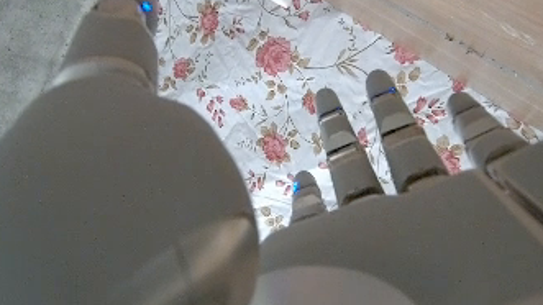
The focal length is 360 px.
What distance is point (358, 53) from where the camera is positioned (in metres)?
0.69

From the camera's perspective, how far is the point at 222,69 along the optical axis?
81.7 centimetres

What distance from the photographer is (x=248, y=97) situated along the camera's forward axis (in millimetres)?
799

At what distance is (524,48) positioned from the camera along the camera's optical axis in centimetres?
27.6

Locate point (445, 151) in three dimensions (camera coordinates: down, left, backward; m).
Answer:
(-0.004, -0.310, -0.642)

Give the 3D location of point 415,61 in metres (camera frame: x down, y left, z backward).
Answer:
(-0.154, -0.264, -0.645)

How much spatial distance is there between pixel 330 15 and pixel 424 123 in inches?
10.35

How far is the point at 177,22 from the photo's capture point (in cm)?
86.8

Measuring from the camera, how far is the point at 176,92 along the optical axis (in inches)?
34.58

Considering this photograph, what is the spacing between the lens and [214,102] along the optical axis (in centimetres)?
83.6

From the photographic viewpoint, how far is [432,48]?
491 millimetres

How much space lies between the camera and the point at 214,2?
82.2cm

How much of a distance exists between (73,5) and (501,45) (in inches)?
40.72

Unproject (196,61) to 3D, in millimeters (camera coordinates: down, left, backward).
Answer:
(-200, 176, -848)
